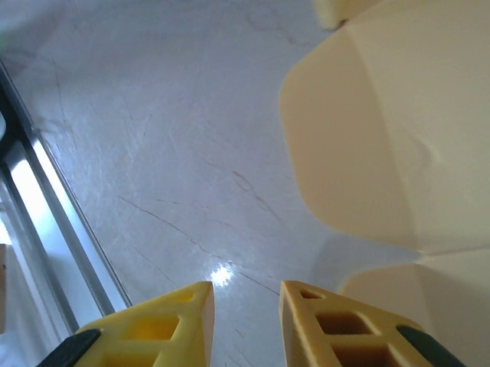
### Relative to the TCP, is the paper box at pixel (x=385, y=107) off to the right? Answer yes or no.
yes

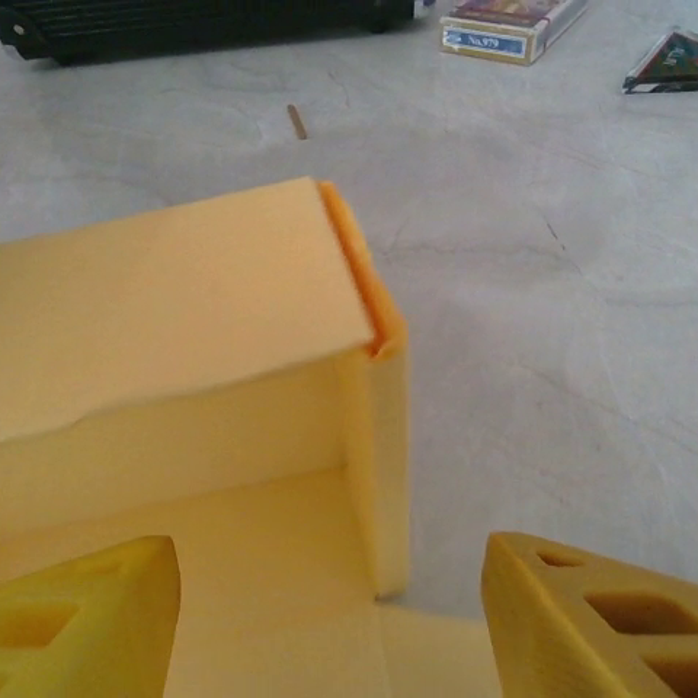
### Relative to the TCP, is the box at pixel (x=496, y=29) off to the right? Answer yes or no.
yes

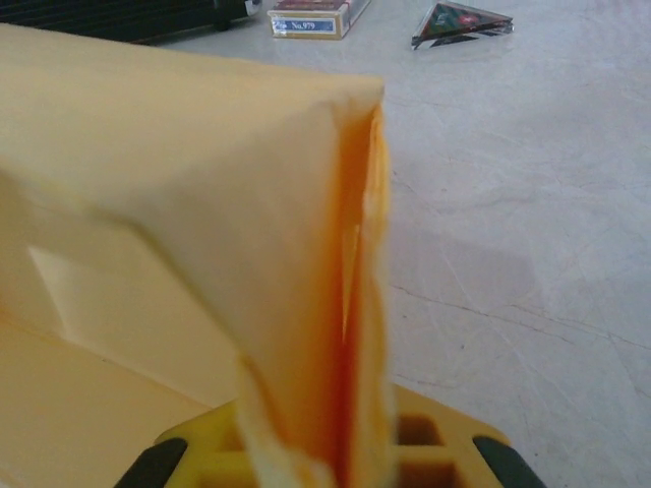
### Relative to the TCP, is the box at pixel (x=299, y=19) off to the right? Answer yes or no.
no

